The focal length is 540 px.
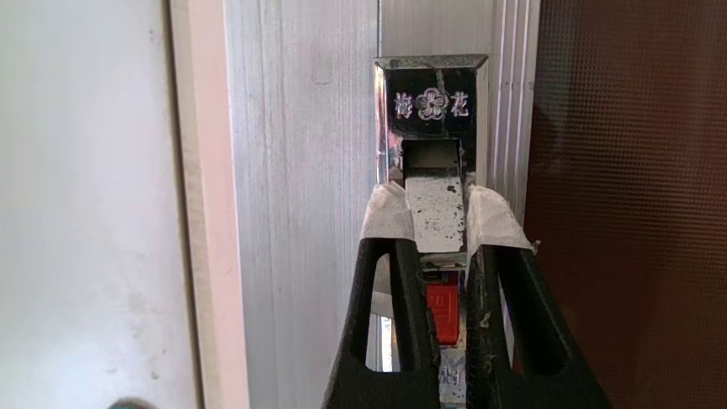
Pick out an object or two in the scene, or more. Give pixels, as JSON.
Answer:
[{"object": "door", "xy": [719, 206]}]

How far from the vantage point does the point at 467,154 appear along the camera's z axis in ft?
0.48

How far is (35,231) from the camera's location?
255 millimetres

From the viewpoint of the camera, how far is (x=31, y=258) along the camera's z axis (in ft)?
0.85

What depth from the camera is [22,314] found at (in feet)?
0.89

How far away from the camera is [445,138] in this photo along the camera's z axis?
0.15 meters

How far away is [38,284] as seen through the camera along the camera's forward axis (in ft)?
0.87
